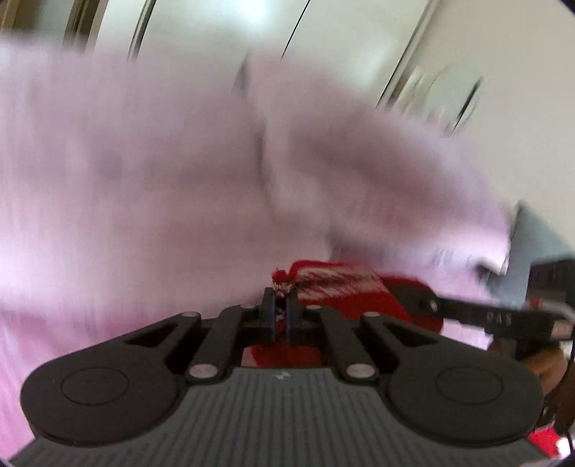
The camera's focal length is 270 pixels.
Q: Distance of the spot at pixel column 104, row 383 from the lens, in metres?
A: 0.046 metres
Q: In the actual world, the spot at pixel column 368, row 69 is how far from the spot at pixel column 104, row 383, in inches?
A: 78.1 inches
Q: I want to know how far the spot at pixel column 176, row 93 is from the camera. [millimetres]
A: 241 millimetres
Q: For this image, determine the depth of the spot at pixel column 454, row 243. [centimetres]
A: 47.1 centimetres
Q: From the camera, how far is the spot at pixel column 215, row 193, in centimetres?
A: 20.5 centimetres
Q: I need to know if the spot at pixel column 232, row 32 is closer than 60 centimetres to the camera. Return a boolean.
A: false
